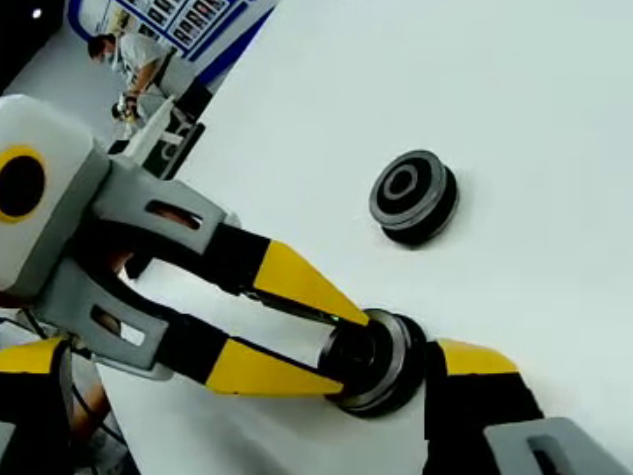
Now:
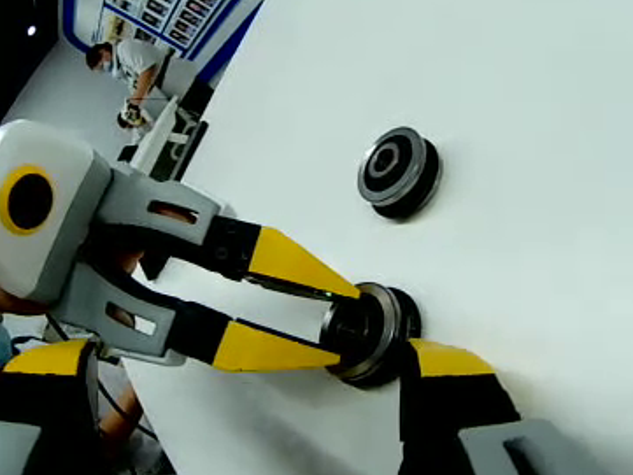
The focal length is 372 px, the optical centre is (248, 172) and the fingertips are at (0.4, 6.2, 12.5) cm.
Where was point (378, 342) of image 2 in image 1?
[385, 372]
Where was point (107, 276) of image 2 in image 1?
[96, 276]
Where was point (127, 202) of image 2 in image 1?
[124, 198]
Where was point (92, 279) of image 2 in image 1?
[78, 278]
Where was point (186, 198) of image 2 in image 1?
[190, 202]
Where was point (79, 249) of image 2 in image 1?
[67, 244]
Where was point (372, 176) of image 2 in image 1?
[387, 197]
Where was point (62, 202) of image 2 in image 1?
[54, 191]
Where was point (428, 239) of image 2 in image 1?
[442, 266]
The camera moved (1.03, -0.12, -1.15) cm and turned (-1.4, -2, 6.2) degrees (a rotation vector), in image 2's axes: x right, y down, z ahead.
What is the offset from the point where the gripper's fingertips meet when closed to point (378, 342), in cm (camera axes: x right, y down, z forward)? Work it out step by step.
In image 1: (385, 372)
Lens distortion: too large to triangulate
Depth by eye ≈ 12.0 cm
Right of the camera ≈ 4.7 cm
Down from the camera ≈ 6.2 cm
From the fingertips = (right, down, depth) - fingertips = (4.7, 6.2, 12.0) - (0.4, 6.2, 12.5) = (4.3, 0.0, -0.5) cm
Between the fingers? maybe
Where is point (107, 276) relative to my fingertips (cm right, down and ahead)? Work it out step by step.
In image 1: (96, 276)
Lens distortion: large, but it mostly cancels out here
Without the rotation = (96, 276) rotated by (1.4, 2, -6.2) degrees = (123, 280)
Parallax in x = 123 - 107 = 16 px
Pixels from centre = 123 - 248 = -125 px
Depth = (focal length * move right - pixels from centre * move ahead) / parallax = (372 * 1.03 - (-125) * (-1.15)) / 16 = (383.16 - 143.75) / 16 = 239.41 / 16 = 15.0 cm
Right of the camera ≈ -6.1 cm
Down from the camera ≈ 4.5 cm
From the fingertips = (right, down, depth) - fingertips = (-6.1, 4.5, 15.0) - (0.4, 6.2, 12.5) = (-6.5, -1.7, 2.5) cm
Between the fingers? no
